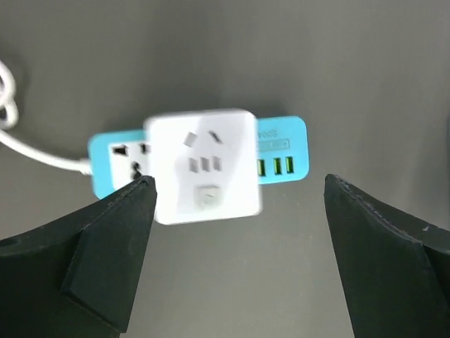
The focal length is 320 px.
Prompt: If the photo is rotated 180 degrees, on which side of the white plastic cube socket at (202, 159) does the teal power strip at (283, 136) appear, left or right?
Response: Left.

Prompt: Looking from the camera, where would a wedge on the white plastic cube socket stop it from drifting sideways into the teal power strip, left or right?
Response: Right.

